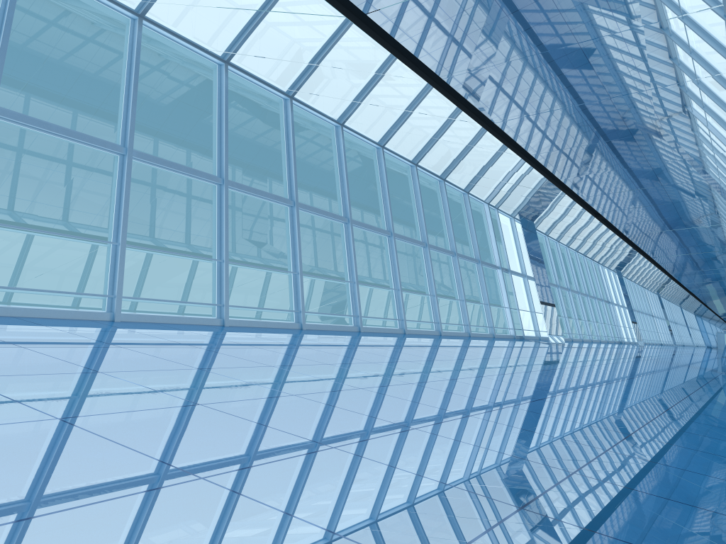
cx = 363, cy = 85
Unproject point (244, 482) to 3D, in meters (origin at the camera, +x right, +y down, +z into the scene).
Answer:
(-0.48, 1.63, 2.46)

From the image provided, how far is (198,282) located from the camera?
47.4 metres

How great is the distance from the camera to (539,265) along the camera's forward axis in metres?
22.1

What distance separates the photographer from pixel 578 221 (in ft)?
60.9

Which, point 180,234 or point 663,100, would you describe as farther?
point 180,234

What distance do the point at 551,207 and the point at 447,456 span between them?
1503 centimetres

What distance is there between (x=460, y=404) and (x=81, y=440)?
3.47m

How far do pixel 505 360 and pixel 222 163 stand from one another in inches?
238

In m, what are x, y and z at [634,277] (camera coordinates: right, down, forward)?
(18.33, 12.97, 40.47)

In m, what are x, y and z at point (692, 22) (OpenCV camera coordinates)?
(3.69, -0.70, 6.73)

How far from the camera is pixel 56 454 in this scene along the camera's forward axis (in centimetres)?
246

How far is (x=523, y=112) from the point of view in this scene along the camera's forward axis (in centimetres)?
910

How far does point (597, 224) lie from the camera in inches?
700

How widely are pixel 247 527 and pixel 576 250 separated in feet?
109

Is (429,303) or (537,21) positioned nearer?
(537,21)

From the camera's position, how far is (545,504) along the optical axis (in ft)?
9.01

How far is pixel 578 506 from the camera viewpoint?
2.80 metres

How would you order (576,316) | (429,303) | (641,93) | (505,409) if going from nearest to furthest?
1. (505,409)
2. (641,93)
3. (576,316)
4. (429,303)

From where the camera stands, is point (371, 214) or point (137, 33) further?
point (371, 214)

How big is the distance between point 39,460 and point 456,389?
4606mm

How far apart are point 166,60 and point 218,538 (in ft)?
192

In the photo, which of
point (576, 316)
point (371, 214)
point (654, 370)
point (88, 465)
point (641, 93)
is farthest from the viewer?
point (371, 214)

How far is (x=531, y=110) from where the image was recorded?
355 inches
